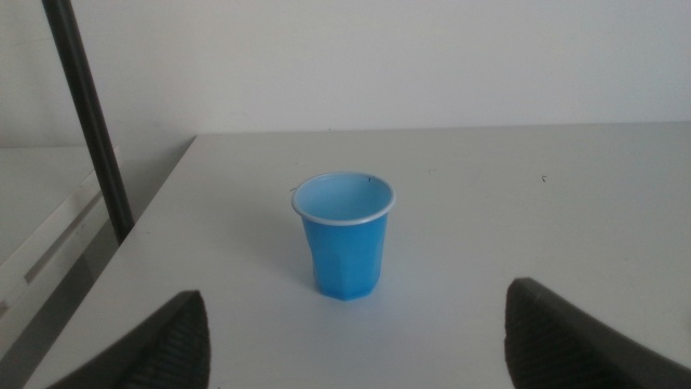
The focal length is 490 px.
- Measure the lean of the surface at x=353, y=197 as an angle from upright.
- 7 deg
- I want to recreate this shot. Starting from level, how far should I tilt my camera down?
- 29 deg
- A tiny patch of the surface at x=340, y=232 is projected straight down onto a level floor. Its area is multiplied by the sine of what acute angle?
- 10 deg
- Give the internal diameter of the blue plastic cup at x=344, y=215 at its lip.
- 6 centimeters
